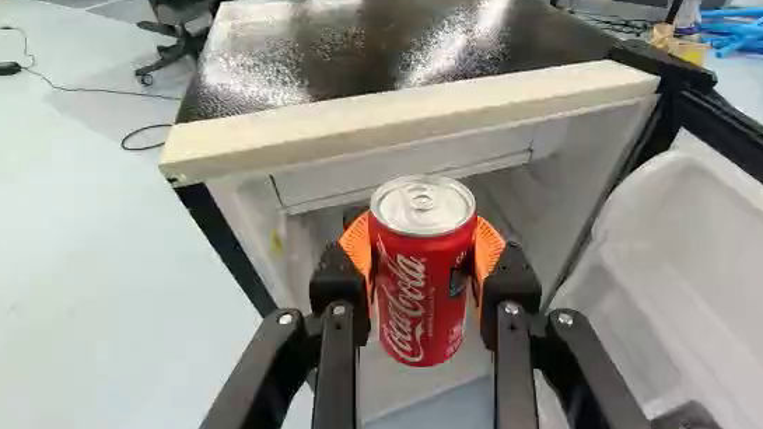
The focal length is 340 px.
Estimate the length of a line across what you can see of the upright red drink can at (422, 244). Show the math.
Actual size ≈ 11.9 cm
Opposite edges: (422, 175), (422, 366)
Size in the image = 366 − 175 = 191 px
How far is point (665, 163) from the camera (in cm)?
30.7
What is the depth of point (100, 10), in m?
2.958
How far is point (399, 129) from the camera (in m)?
0.267
